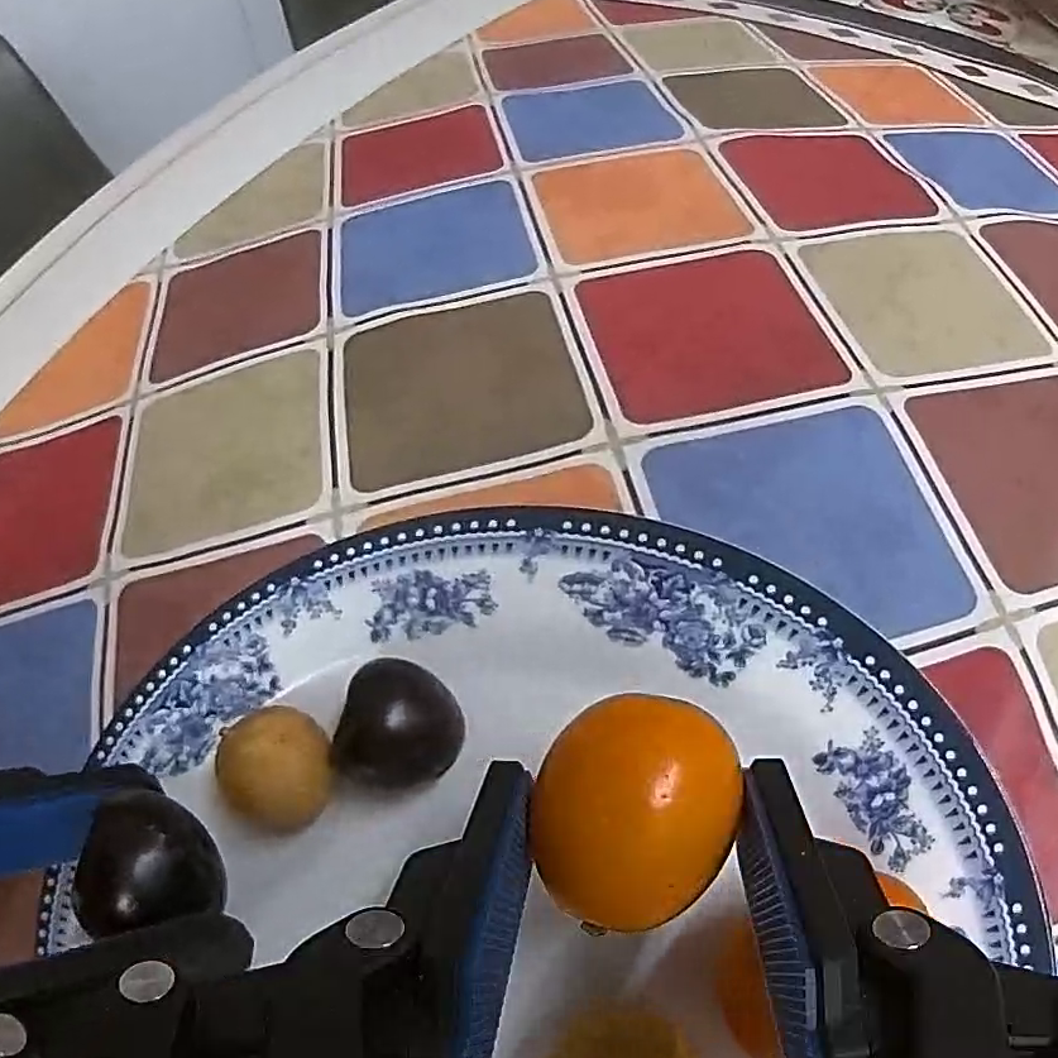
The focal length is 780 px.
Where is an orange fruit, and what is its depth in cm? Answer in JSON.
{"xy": [640, 784], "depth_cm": 10.4}
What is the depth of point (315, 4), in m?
0.485
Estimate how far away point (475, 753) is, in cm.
15.8
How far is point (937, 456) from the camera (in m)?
0.198
